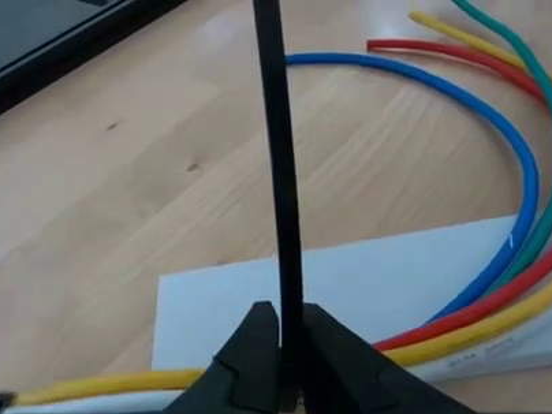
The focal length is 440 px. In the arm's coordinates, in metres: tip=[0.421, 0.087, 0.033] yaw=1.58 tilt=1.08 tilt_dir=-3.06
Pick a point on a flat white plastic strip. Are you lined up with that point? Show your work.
Flat white plastic strip: pixel (361, 301)
Where the gripper would land if lowered straight down: (294, 327)
Error right in the picture ≈ 0.021 m
Error up in the picture ≈ 0.026 m
Picture right, in the arm's axes = (cos(yaw), sin(yaw)) = (cos(1.58), sin(1.58)) = (-0.009, 1.000)
Picture up, in the arm's axes = (-sin(yaw), cos(yaw)) = (-1.000, -0.009)
Move = error right * picture right + error up * picture up = 0.021 * (-0.009, 1.000) + 0.026 * (-1.000, -0.009) = (-0.026, 0.021) m
New position = tip + move = (0.421, 0.087) + (-0.026, 0.021) = (0.395, 0.108) m
Distance to move = sqrt((-0.026)^2 + 0.021^2) = 0.033 m
Lined up (within 0.02 m)? 0.033 >= 0.02, so no
